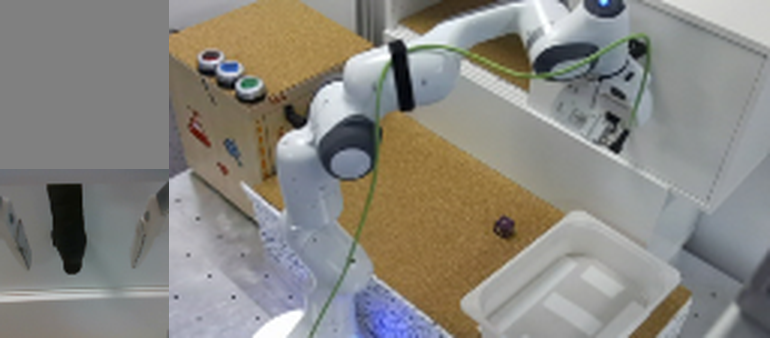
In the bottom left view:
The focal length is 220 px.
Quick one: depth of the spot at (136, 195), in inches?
About 10.2 in.
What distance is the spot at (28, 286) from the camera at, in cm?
About 35.6 cm.
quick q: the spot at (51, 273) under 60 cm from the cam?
Yes.
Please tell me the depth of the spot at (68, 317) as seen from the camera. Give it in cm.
About 37.4 cm.
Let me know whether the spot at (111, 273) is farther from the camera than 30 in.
No.
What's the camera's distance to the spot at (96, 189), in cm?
About 25.5 cm.
